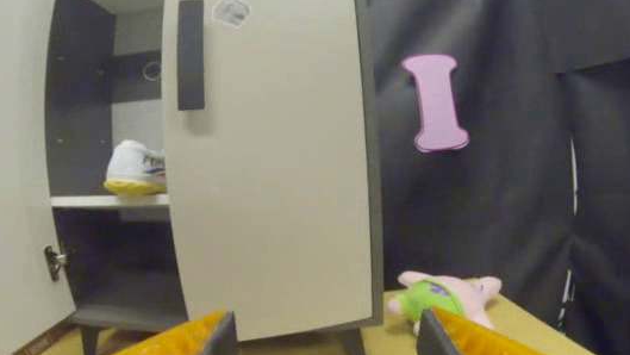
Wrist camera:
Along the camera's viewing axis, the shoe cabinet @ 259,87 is 45.6 cm out.
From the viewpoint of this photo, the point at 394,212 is 98.7 cm away.
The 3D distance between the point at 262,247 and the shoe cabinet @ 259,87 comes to 22.9 cm.
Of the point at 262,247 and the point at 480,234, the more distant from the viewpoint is the point at 480,234.
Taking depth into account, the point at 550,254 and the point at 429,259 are 41.6 cm apart.
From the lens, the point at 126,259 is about 74.7 cm away.
